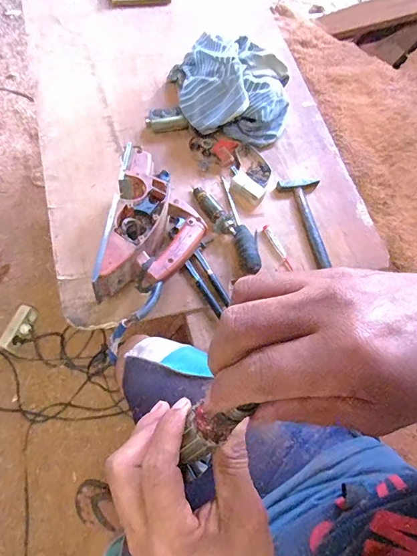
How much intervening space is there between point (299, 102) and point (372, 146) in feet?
0.65

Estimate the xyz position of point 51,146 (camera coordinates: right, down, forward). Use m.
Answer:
(-0.317, -0.267, 0.786)

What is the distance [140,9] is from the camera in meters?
0.99

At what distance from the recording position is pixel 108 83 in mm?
876

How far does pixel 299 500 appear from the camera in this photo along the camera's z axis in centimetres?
44.0

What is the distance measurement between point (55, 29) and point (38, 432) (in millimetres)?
1107

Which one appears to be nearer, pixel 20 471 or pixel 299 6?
pixel 20 471

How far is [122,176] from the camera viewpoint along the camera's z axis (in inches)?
25.75

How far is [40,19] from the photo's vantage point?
0.93m

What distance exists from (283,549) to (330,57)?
107.6cm

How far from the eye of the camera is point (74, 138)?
2.631ft

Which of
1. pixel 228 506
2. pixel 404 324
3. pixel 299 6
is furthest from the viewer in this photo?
pixel 299 6

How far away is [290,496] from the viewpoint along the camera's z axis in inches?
17.69

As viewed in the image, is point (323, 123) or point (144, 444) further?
point (323, 123)

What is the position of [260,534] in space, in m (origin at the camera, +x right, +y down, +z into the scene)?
(0.033, 0.161, 0.244)

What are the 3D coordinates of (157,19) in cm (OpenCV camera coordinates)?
(-12.7, -64.3, 96.5)

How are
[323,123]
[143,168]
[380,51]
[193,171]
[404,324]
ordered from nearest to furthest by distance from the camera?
[404,324] → [143,168] → [193,171] → [323,123] → [380,51]

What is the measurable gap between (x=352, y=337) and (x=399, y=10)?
1.36 metres

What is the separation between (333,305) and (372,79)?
1030mm

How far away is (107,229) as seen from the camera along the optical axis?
0.59 meters

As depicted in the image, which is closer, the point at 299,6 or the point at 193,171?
the point at 193,171

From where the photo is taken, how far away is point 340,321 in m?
0.17

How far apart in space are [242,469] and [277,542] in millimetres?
209
